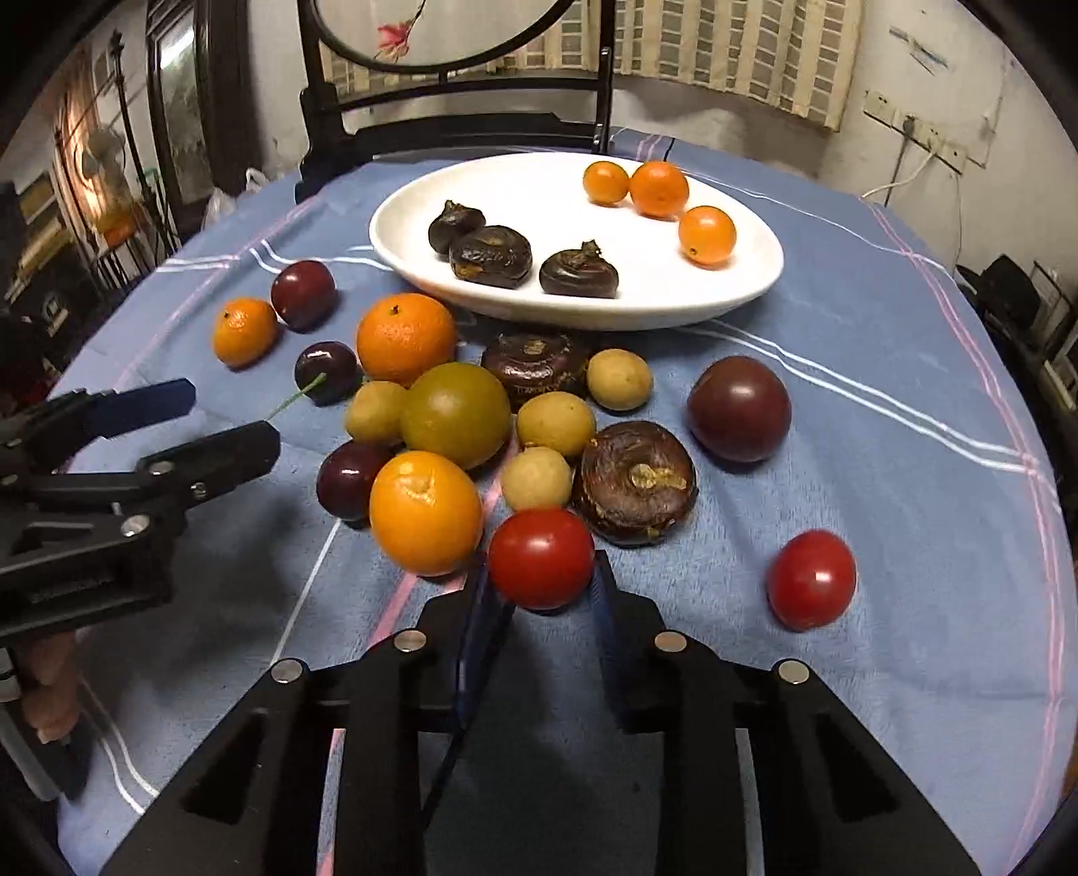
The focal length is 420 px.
[request] Where, left or right, would the dark plum be in a left-right mirrored copy of the picture?
[reply] Left
[request] If the hand sits mid-frame, which side of it, left or right, has more room to spare because of the dark plum?
[reply] Left
[request] If the image is read out row by row starting from the top, is the red cherry tomato seen at 541,558 reached after the dark plum?
[reply] Yes
[request] If y counts upward from the bottom of the image, does max(y of the dark plum, y of the red cherry tomato seen at 541,558) equal the y of the dark plum?
[reply] Yes
